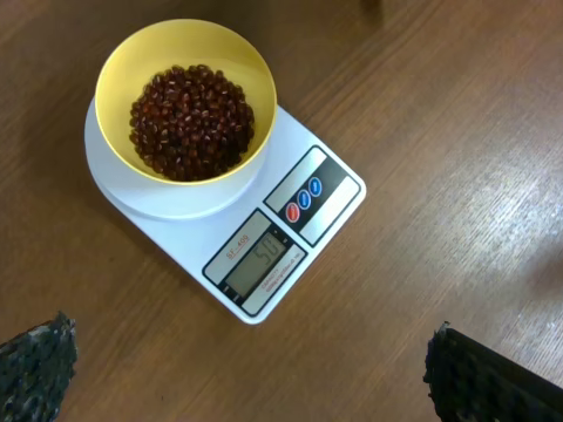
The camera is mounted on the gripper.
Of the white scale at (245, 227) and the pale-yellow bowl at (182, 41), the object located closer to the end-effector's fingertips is the white scale.
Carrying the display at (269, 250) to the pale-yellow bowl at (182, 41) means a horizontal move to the left in the frame.
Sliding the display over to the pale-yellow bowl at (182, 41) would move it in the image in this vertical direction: up.
